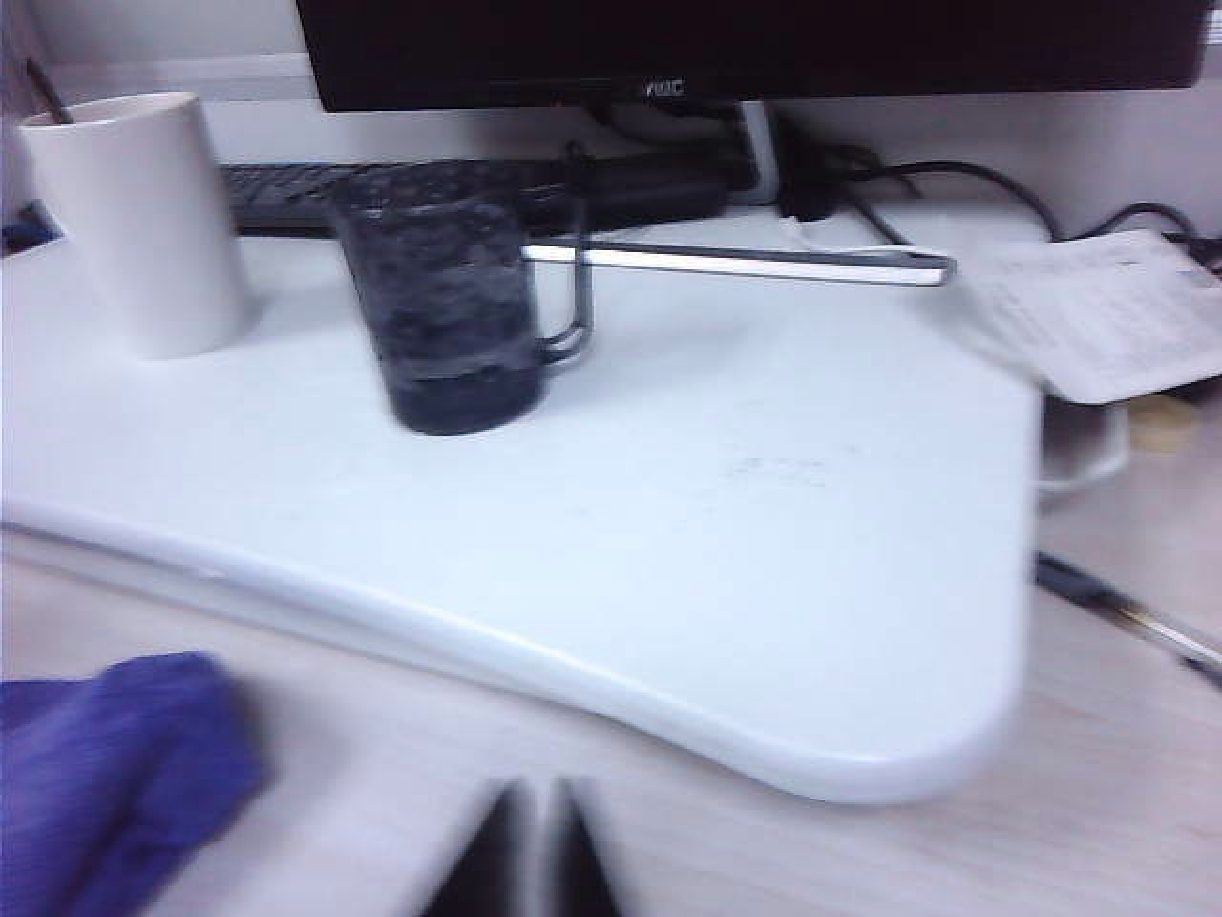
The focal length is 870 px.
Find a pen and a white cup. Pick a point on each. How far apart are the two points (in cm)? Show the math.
Pen: at (1058, 577), depth ≈ 33.5 cm
White cup: at (128, 186), depth ≈ 42.3 cm
Offset in the image plane ≈ 44.4 cm
Depth offset = 42.3 - 33.5 = 8.8 cm
Straight-line distance = sqrt(offset in the image plane^2 + depth offset^2) = sqrt(44.4^2 + 8.8^2) = 45.3 cm
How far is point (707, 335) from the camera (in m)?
0.431
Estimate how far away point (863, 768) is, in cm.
21.2
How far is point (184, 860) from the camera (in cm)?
26.2
